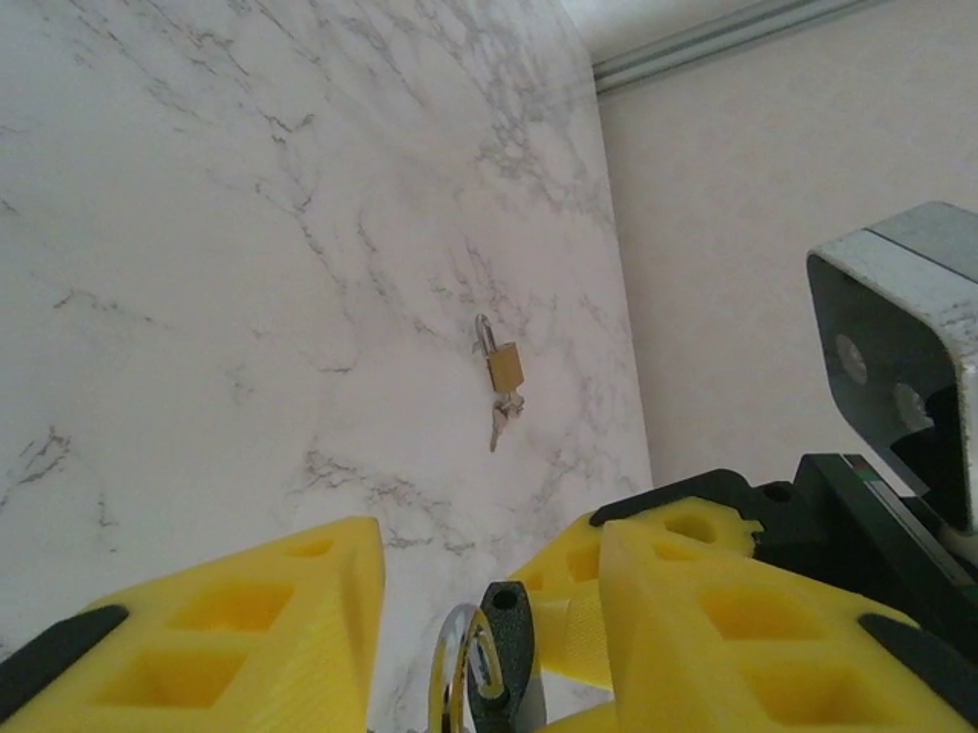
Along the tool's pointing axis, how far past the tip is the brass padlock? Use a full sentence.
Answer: The forward offset of the brass padlock from the gripper's fingertips along the approach axis is 23.4 cm.
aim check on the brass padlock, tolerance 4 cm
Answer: Nope.
